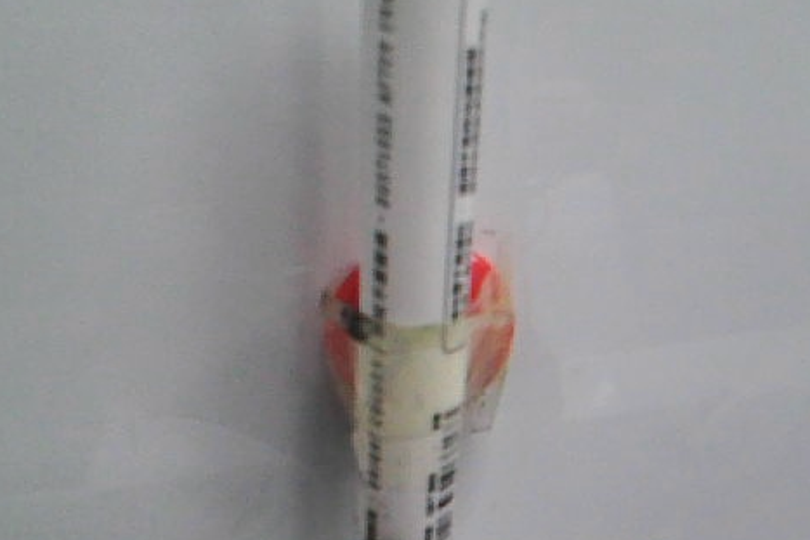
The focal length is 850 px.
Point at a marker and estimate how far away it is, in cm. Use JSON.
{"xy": [424, 26], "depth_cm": 9.7}
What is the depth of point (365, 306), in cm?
11.2
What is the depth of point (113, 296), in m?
0.12
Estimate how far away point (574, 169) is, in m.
0.14
